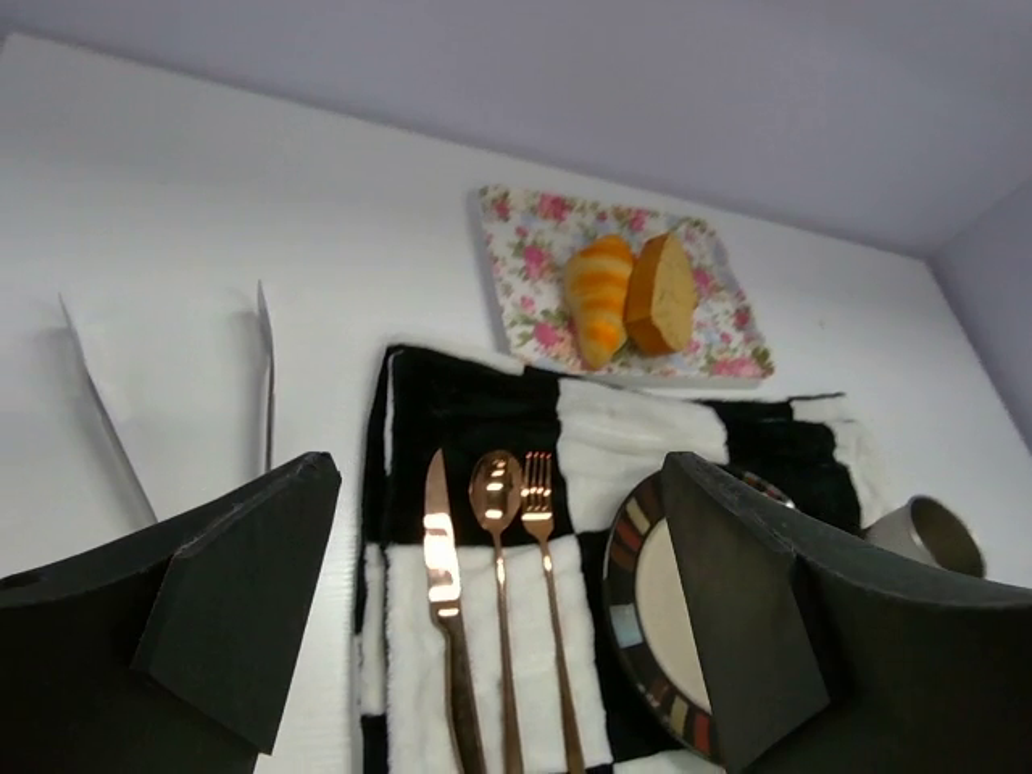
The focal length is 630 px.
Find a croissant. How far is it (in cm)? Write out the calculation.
Location: (597, 278)
Opposite edges: (566, 302), (624, 302)
Span in the image = 624 − 566 = 58 px
True span ≈ 5.3 cm
Depth = focal length × true span / span in the image = 630 × 5.3 / 58 = 57.6 cm
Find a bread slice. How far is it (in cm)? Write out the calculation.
Location: (661, 291)
Opposite edges: (655, 353), (671, 233)
Span in the image = √((671 − 655)² + (353 − 233)²) = 121 px
True span ≈ 11.3 cm
Depth = focal length × true span / span in the image = 630 × 11.3 / 121 = 58.8 cm
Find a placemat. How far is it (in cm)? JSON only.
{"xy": [478, 403], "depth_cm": 47.7}
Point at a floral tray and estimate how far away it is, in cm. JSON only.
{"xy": [536, 229], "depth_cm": 62.0}
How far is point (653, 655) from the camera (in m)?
0.429
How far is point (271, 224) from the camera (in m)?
0.505
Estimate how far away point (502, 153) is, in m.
0.666
